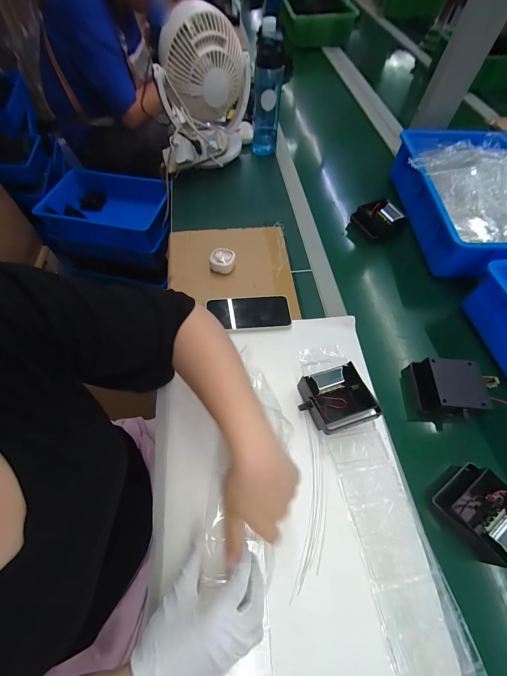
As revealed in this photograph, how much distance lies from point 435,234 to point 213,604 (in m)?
0.750

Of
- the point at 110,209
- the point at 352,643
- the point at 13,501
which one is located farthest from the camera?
the point at 110,209

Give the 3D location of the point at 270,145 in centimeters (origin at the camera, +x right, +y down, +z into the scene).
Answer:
(4.6, -57.3, 91.9)

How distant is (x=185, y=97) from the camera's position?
78.9cm

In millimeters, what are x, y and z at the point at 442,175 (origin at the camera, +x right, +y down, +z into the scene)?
(409, -346, 683)

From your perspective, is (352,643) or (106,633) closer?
(352,643)

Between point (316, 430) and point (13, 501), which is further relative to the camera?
point (316, 430)

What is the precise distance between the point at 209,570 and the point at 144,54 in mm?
2137

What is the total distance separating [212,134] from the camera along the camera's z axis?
2.484 ft

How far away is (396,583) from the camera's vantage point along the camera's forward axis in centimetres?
32.8

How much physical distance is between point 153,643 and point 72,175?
1.471 meters

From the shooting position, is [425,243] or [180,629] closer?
[180,629]

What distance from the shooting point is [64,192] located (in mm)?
1183

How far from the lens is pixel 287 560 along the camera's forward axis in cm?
36.6

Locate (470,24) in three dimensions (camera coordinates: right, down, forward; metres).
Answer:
(0.498, -0.718, 0.767)

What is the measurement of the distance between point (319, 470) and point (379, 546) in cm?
11.4

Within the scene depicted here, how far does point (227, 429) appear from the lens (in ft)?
0.962

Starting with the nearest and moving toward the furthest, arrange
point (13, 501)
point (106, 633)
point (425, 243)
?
point (13, 501)
point (106, 633)
point (425, 243)

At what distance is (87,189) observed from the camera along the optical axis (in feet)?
3.840

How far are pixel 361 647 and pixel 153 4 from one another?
2.663 meters

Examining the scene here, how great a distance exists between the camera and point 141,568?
0.398 metres

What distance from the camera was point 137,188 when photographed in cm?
111.0

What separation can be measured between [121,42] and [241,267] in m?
1.382
